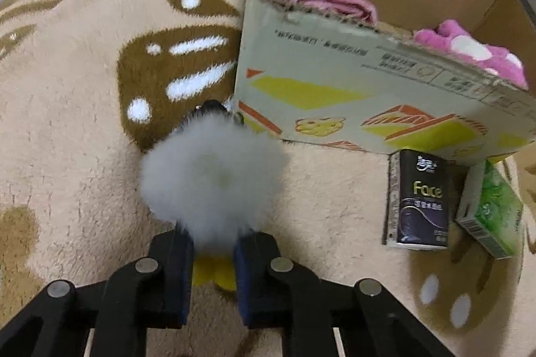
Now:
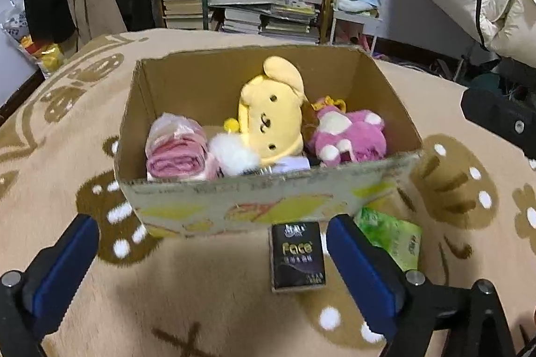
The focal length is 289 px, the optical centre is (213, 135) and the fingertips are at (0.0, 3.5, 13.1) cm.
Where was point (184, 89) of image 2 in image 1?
out of view
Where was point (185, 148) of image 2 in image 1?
out of view
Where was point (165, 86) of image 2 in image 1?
out of view
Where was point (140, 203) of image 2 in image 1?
[270, 60]
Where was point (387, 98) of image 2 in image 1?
[528, 43]
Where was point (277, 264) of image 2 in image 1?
[404, 207]
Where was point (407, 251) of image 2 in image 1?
[514, 226]
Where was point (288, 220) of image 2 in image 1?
[422, 148]
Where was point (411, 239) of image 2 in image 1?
[517, 214]
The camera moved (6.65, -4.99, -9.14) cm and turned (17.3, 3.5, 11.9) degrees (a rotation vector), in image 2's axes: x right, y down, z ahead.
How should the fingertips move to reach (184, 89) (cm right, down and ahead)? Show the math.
Match in image 1: out of view, so can't triangulate
Estimated depth ≈ 30.9 cm
Right of the camera = (x - centre x) * depth / focal length = (184 - 213) * 30.9 / 289 = -3.1 cm
Down from the camera = (y - centre y) * depth / focal length = (89 - 135) * 30.9 / 289 = -4.9 cm
From the fingertips = (right, down, depth) - fingertips = (-3.1, -4.9, 30.9) - (0.0, 3.5, 13.1) = (-3.1, -8.4, 17.8) cm
Would closing now pinch that exact spot? no
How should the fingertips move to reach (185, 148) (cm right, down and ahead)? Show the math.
Match in image 1: out of view, so can't triangulate
Estimated depth ≈ 22.2 cm
Right of the camera = (x - centre x) * depth / focal length = (185 - 213) * 22.2 / 289 = -2.2 cm
Down from the camera = (y - centre y) * depth / focal length = (148 - 135) * 22.2 / 289 = 1.0 cm
From the fingertips = (right, down, depth) - fingertips = (-2.2, 1.0, 22.2) - (0.0, 3.5, 13.1) = (-2.2, -2.5, 9.1) cm
Would closing now pinch that exact spot? no
